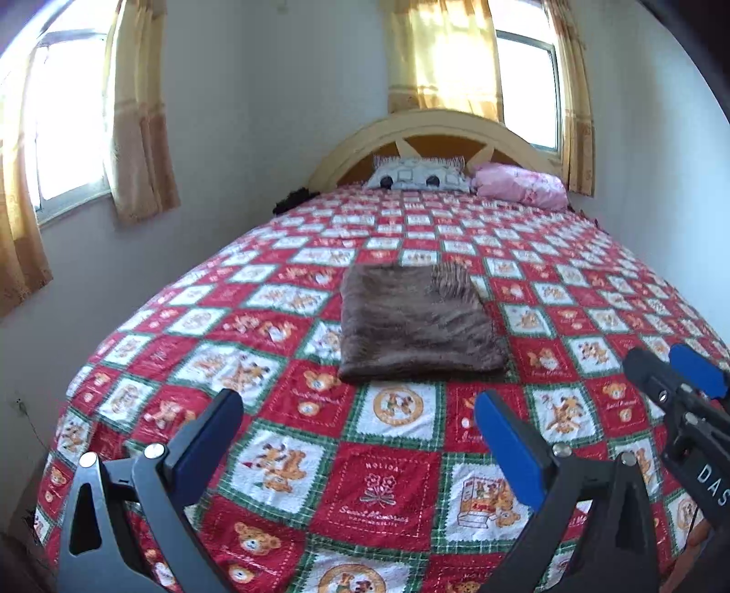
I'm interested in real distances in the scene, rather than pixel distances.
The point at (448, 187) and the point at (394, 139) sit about 55.4 centimeters from each other.
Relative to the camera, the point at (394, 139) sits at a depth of 159.9 centimeters.
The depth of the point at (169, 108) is 95.7 centimeters.
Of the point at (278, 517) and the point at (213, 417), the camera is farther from the point at (278, 517).
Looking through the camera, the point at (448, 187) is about 140.1 centimeters away.
